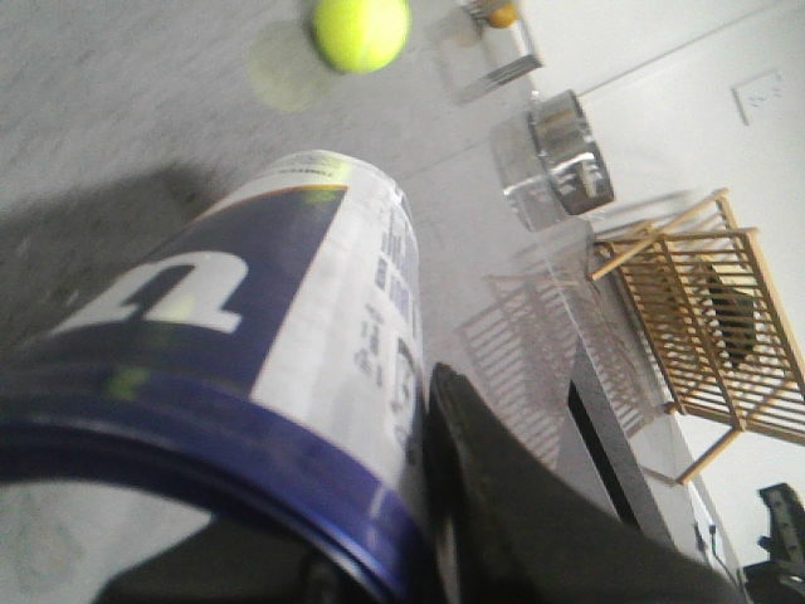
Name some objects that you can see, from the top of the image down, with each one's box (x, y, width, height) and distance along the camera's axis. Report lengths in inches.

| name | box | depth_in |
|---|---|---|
| yellow tennis ball | [313, 0, 98, 73] | 16.9 |
| white wall outlet | [732, 69, 52, 57] | 48.6 |

